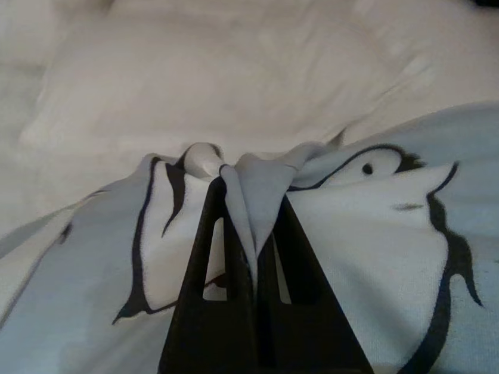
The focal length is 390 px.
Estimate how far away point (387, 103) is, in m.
0.698
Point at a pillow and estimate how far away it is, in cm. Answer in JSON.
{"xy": [169, 79], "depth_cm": 72.2}
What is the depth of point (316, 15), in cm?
81.8
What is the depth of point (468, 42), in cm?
77.6
